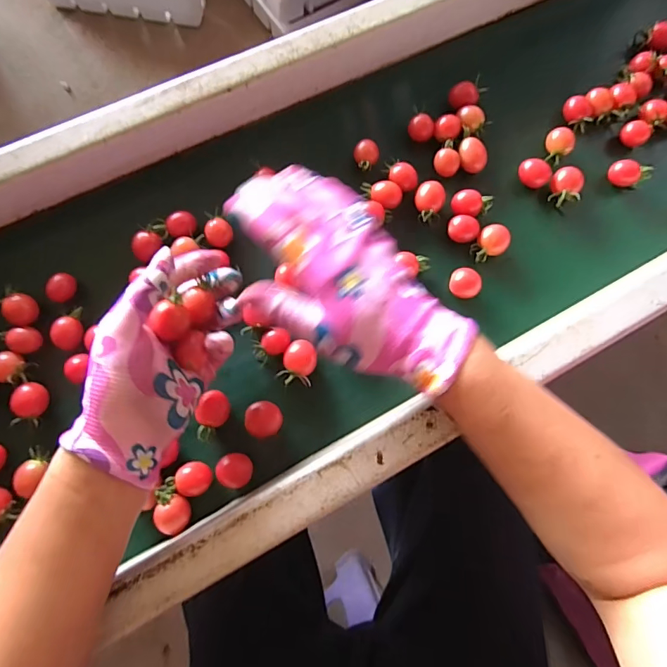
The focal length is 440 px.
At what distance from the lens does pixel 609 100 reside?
17.12 inches

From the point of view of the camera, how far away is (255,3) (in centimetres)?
105.6

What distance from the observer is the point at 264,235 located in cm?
27.0

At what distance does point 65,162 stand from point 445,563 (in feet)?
1.694

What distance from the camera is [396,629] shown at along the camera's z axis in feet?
1.488

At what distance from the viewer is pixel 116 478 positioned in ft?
0.844

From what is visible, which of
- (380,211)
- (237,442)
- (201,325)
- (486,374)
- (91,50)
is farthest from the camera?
(91,50)

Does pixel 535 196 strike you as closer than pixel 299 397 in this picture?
No

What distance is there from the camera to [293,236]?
10.67 inches

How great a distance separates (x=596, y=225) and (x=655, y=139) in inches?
5.27

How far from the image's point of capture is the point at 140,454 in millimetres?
265

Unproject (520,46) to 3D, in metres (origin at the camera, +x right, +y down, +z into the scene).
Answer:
(0.315, -0.486, 0.711)

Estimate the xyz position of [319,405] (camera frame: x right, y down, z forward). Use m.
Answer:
(-0.013, 0.060, 0.380)

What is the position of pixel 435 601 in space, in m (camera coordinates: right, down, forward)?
(0.099, 0.261, 0.462)

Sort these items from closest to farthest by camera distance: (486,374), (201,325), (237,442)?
(486,374) → (201,325) → (237,442)

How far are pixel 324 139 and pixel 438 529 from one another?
50.9 centimetres

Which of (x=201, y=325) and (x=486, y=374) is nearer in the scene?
(x=486, y=374)

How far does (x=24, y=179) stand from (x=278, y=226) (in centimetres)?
24.0

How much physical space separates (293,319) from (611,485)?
211 mm

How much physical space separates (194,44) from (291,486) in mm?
1181

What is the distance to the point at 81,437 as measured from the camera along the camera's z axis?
250mm

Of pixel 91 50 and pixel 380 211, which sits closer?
pixel 380 211

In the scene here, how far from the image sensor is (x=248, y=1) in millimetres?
1066
